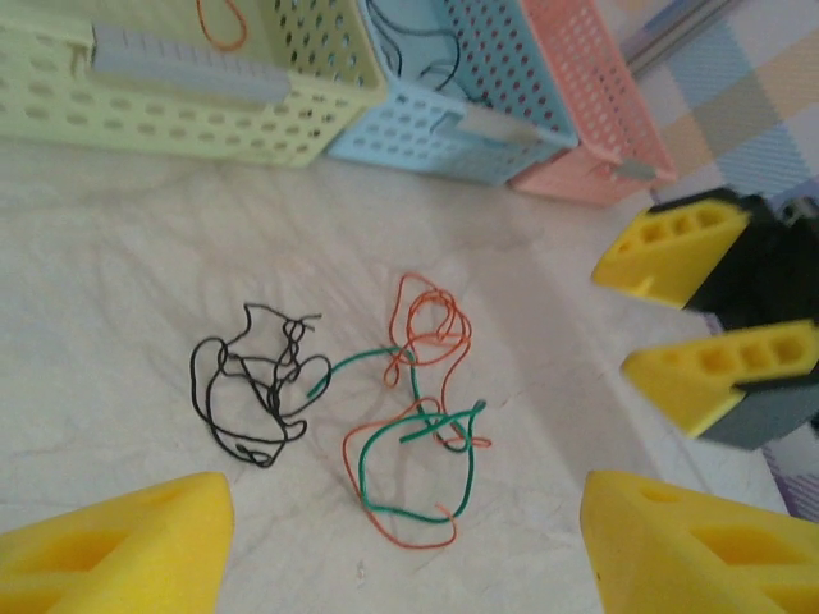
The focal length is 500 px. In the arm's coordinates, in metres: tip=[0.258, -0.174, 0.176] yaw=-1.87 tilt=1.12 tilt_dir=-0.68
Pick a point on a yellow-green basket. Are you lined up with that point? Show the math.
Yellow-green basket: pixel (58, 96)
Going straight down, the gripper lands at: (164, 556)
Offset right in the image ≈ -0.092 m
Offset up in the image ≈ 0.166 m
Image right, in the arm's axes = (cos(yaw), sin(yaw)) = (cos(-1.87), sin(-1.87)) = (-0.295, -0.956)
Image up, in the arm's axes = (-sin(yaw), cos(yaw)) = (0.956, -0.295)
Move = offset right · image right + offset up · image up = -0.092 · (-0.295, -0.956) + 0.166 · (0.956, -0.295) = (0.186, 0.039) m
Target = tip + move = (0.258, -0.174) + (0.186, 0.039) = (0.444, -0.135) m
Distance to move = √(0.186² + 0.039²) = 0.190 m
Lined up (within 0.02 m)? 0.190 ≥ 0.02, so no
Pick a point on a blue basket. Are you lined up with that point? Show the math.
Blue basket: pixel (513, 127)
Going straight down, the gripper lands at: (164, 556)
Offset right in the image ≈ 0.146 m
Offset up in the image ≈ 0.267 m
Image right, in the arm's axes = (cos(yaw), sin(yaw)) = (cos(-1.87), sin(-1.87)) = (-0.295, -0.956)
Image up, in the arm's axes = (-sin(yaw), cos(yaw)) = (0.956, -0.295)
Move = offset right · image right + offset up · image up = 0.146 · (-0.295, -0.956) + 0.267 · (0.956, -0.295) = (0.212, -0.218) m
Target = tip + move = (0.258, -0.174) + (0.212, -0.218) = (0.470, -0.392) m
Distance to move = √(0.212² + (-0.218)²) = 0.304 m
Lined up (within 0.02 m)? 0.304 ≥ 0.02, so no
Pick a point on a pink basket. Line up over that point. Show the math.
Pink basket: pixel (621, 159)
Going straight down, the gripper lands at: (164, 556)
Offset right in the image ≈ 0.294 m
Offset up in the image ≈ 0.328 m
Image right, in the arm's axes = (cos(yaw), sin(yaw)) = (cos(-1.87), sin(-1.87)) = (-0.295, -0.956)
Image up, in the arm's axes = (-sin(yaw), cos(yaw)) = (0.956, -0.295)
Move = offset right · image right + offset up · image up = 0.294 · (-0.295, -0.956) + 0.328 · (0.956, -0.295) = (0.227, -0.378) m
Target = tip + move = (0.258, -0.174) + (0.227, -0.378) = (0.485, -0.552) m
Distance to move = √(0.227² + (-0.378)²) = 0.441 m
Lined up already (within 0.02 m)? 0.441 ≥ 0.02, so no
